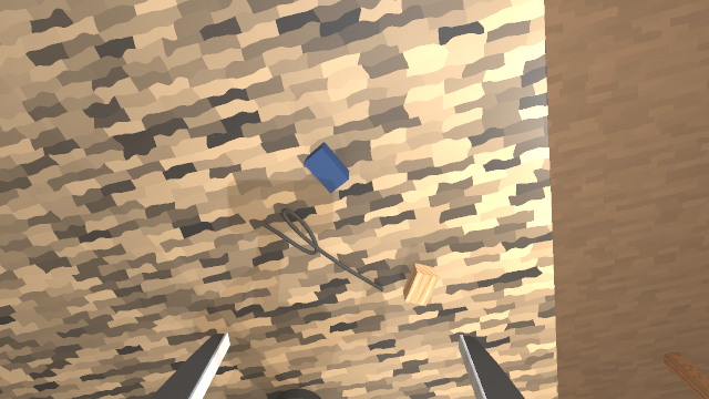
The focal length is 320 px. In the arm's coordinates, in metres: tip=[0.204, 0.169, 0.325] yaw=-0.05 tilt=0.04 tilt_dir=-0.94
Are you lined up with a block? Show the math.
Block: pixel (327, 167)
Spot straight below the gripper: (351, 157)
Gap right in the image ≈ -0.028 m
Gap up in the image ≈ -0.003 m
Image right, in the arm's axes = (cos(yaw), sin(yaw)) = (cos(-0.05), sin(-0.05)) = (0.999, -0.050)
Image up, in the arm's axes = (-sin(yaw), cos(yaw)) = (0.050, 0.999)
Move = gap right · image right + gap up · image up = -0.028 · (0.999, -0.050) + (-0.003) · (0.050, 0.999) = (-0.028, -0.002) m
Target = tip + move = (0.204, 0.169) + (-0.028, -0.002) = (0.176, 0.167) m
Distance to move = √((-0.028)² + (-0.002)²) = 0.028 m
Lined up (within 0.02 m)? 0.028 ≥ 0.02, so no
